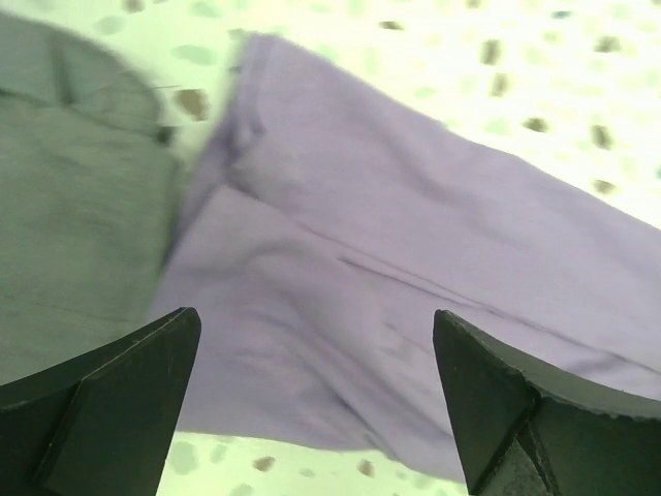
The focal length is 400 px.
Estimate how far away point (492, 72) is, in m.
0.276
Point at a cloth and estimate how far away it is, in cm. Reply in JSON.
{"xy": [341, 219], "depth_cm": 24.9}
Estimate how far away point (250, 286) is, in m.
0.234
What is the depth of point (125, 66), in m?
0.188
